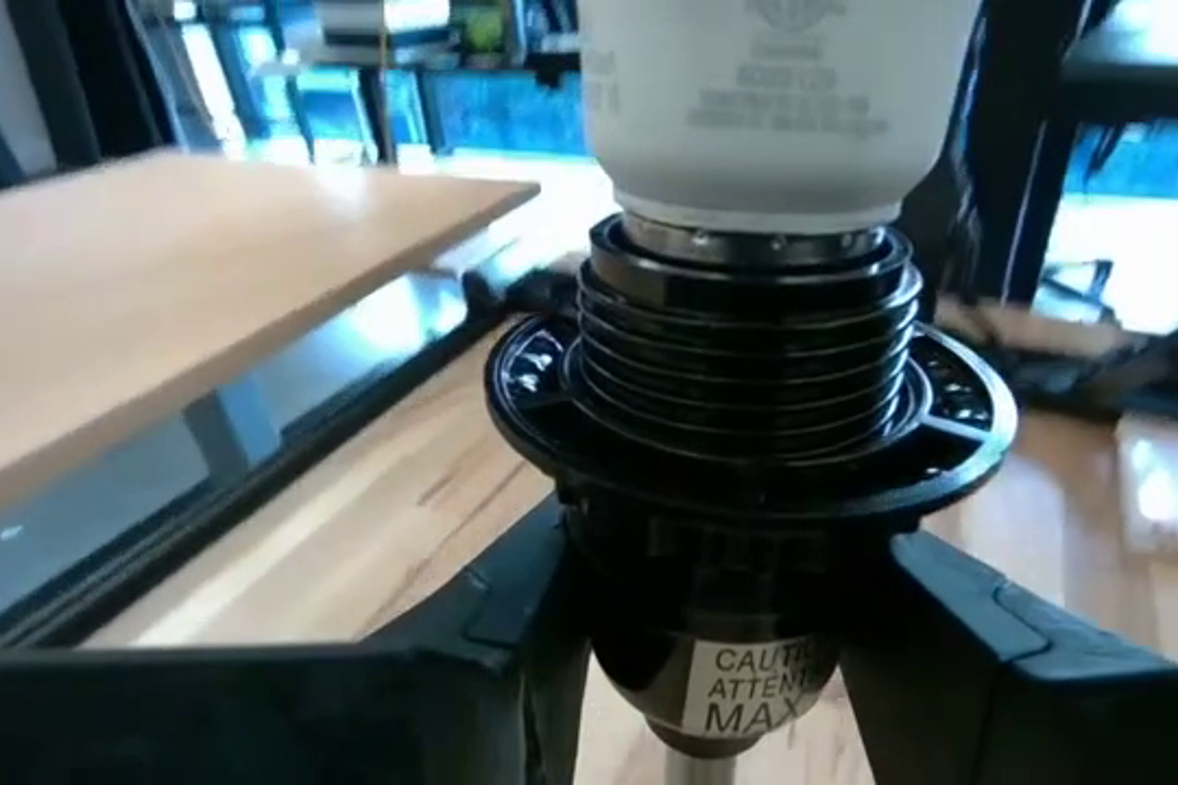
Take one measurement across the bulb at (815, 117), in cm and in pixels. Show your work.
Actual span ≈ 3.6 cm
Edge pixels: (585, 117), (947, 117)
Span in pixels = 947 - 585 = 362 px
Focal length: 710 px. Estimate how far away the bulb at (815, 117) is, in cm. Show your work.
Distance = focal length * actual span / span in pixels = 710 * 3.6 / 362 = 7.1 cm
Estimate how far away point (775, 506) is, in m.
0.07
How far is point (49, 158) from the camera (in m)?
3.21
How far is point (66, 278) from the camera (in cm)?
70.5
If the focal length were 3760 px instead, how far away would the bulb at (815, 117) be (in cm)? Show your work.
Distance = focal length * actual span / span in pixels = 3760 * 3.6 / 362 = 37.4 cm
